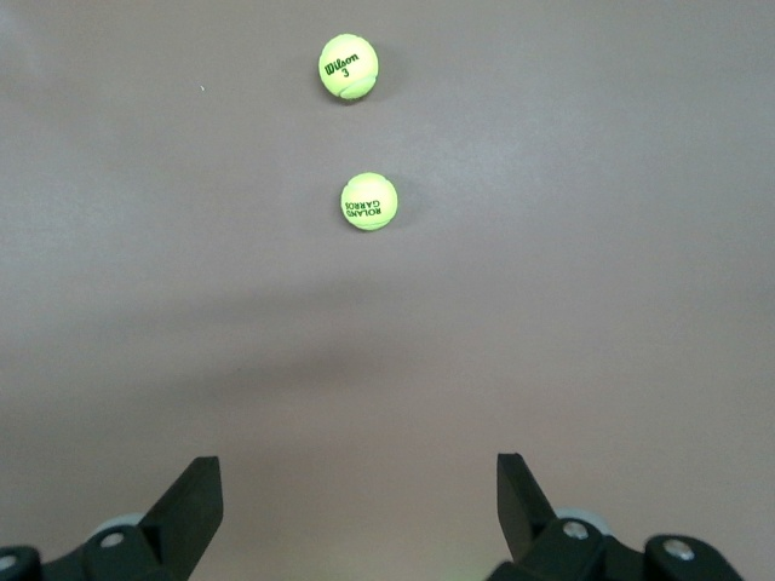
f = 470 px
How far does the hand have to reach forward to get level with the ball printed ROLAND GARROS at <369, 202> (mm)?
about 397 mm

Robot, how far up or down in your own frame do you need to shift to line up with the ball printed ROLAND GARROS at <369, 202> (mm)?
119 mm up

